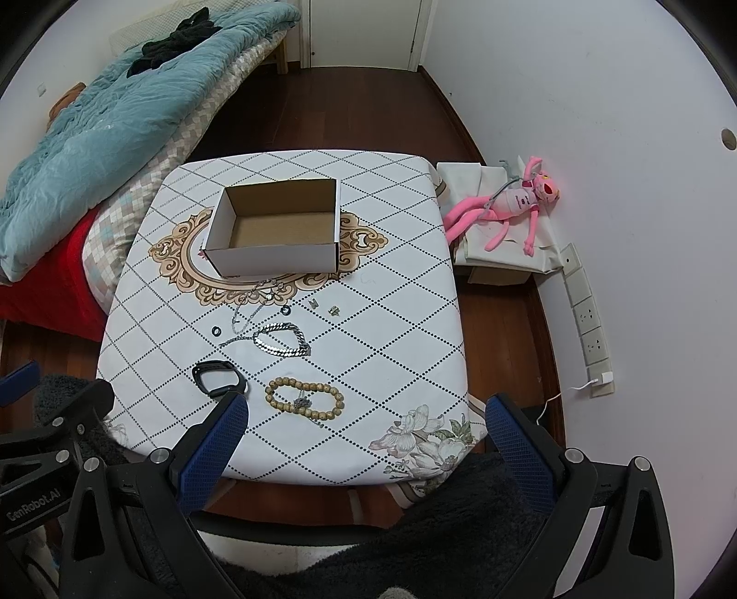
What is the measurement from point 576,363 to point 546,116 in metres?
0.79

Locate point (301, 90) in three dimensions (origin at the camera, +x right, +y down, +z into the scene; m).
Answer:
(-0.431, -1.466, 1.409)

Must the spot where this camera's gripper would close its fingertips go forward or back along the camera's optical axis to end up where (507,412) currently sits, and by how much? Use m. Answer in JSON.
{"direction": "back", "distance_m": 0.039}

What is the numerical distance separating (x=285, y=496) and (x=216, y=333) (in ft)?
1.78

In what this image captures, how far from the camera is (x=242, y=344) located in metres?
0.35

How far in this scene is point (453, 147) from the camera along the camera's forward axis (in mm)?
1251

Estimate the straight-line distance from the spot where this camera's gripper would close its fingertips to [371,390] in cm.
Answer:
21.9

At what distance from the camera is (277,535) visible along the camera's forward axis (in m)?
0.28

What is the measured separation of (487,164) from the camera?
1.07 m

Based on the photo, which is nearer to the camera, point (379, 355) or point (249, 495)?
point (379, 355)

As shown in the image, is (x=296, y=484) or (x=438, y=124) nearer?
(x=296, y=484)

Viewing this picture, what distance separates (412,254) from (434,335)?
0.421 ft

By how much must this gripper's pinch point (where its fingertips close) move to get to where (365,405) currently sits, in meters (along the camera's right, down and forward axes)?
(-0.002, 0.076, 0.203)

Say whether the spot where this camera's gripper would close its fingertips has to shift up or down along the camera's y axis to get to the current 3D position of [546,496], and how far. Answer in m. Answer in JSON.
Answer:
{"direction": "down", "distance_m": 0.017}

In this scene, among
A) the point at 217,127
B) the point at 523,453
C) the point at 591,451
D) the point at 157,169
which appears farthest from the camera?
the point at 217,127

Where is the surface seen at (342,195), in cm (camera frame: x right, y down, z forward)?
(-4.2, -20.0, 45.5)

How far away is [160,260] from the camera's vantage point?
1.254 feet

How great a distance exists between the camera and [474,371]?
2.658 ft

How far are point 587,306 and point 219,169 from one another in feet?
3.15

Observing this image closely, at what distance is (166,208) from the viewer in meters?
0.42

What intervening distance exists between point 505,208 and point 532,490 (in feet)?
2.91

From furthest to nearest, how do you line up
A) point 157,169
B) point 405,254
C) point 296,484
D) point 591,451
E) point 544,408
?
point 544,408
point 591,451
point 157,169
point 405,254
point 296,484

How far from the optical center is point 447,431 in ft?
1.07

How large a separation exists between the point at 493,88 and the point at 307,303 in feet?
4.10

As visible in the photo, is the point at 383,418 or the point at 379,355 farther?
the point at 379,355

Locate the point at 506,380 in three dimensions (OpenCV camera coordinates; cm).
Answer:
(44.4, 21.5, 80.4)

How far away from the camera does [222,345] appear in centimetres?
34.3
